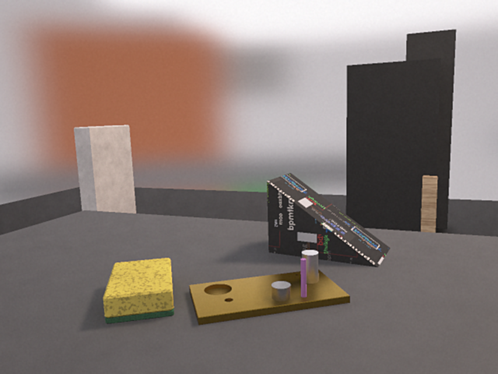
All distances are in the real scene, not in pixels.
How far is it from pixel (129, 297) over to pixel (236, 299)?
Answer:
About 4.3 in
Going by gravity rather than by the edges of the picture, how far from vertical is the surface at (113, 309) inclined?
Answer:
About 0 degrees
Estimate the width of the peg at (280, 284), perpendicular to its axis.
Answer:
About 0.8 in
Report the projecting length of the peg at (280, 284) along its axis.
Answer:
About 0.5 in
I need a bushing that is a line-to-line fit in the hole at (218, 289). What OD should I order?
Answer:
About 1.2 in
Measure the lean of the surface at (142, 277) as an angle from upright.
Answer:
About 90 degrees
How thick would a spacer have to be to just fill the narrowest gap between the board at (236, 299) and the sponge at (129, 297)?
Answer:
About 0.7 in
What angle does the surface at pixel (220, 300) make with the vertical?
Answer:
About 89 degrees
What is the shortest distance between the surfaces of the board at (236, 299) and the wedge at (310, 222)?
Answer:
About 2.2 in
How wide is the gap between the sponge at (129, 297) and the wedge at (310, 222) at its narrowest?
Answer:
About 6.2 in
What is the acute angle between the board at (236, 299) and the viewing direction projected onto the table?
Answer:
About 76 degrees
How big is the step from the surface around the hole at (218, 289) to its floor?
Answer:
About 0.2 in
